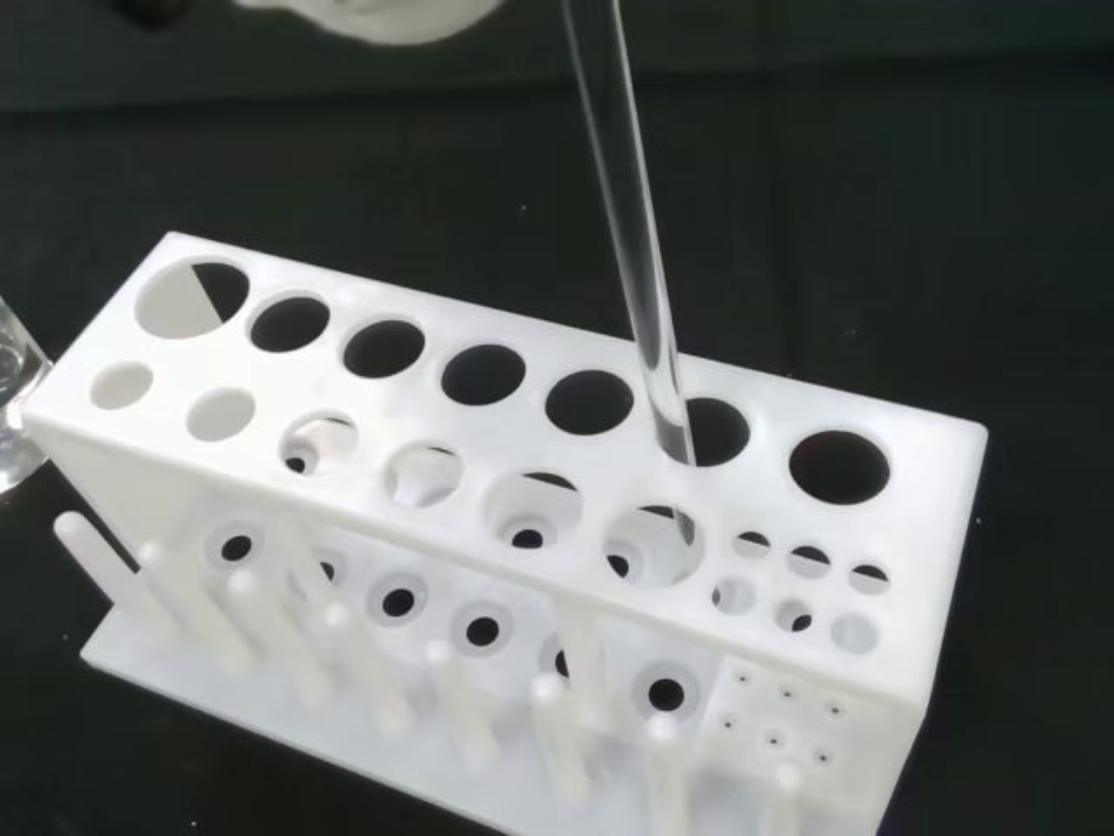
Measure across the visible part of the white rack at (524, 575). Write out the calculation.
Real span ≈ 13.3 cm
Edges: (420, 796), (534, 318)
Span in pixels = √((534 − 420)² + (796 − 318)²) = 491 px
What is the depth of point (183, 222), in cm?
44.6
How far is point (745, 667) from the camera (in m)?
0.282
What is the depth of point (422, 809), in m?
0.289
